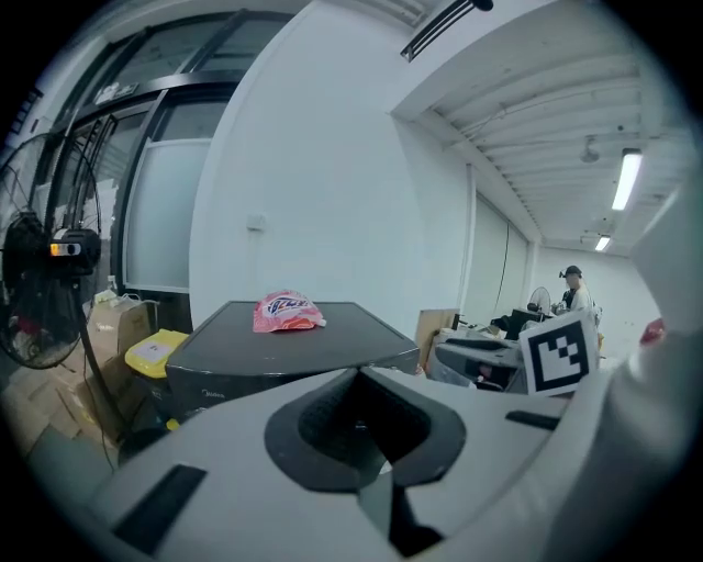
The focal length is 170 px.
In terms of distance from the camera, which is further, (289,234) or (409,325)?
(409,325)

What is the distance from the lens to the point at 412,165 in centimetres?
113.8

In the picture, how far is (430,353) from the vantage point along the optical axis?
148.0 cm

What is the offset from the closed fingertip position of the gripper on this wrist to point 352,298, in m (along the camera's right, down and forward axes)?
(-0.014, 0.058, 1.019)

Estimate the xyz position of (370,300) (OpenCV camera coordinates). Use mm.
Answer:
(129, 133, 1188)

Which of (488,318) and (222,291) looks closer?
(222,291)

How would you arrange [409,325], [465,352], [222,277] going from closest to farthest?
[465,352], [222,277], [409,325]

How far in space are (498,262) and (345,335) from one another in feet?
9.91

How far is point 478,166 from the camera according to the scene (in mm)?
1410

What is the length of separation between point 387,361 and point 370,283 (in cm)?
82.3

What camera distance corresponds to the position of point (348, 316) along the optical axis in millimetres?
628

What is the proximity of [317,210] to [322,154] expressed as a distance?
14.95 inches

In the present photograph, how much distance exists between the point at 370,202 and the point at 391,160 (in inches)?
16.02

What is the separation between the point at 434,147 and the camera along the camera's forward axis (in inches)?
47.29

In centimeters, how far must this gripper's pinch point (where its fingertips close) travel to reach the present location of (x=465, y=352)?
14.5

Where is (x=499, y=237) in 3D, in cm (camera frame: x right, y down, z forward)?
(238.0, -72.3, 213.2)

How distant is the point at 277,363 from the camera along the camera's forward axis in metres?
0.29

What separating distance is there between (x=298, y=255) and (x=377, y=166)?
2.746ft

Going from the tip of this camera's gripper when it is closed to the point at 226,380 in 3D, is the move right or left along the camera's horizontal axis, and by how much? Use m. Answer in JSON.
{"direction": "left", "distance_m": 0.234}

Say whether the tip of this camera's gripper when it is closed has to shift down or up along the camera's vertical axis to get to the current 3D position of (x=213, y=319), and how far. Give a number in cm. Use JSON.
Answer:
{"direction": "down", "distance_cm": 6.7}

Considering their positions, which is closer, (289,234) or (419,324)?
(289,234)

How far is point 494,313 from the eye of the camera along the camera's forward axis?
245.2 cm

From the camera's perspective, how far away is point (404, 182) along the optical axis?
3.730ft

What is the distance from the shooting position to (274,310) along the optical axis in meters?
0.50

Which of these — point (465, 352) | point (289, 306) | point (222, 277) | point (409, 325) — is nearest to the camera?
point (465, 352)

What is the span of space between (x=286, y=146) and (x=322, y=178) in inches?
12.13

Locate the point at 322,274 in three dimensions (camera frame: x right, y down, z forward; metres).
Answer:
(-0.192, -0.044, 1.028)
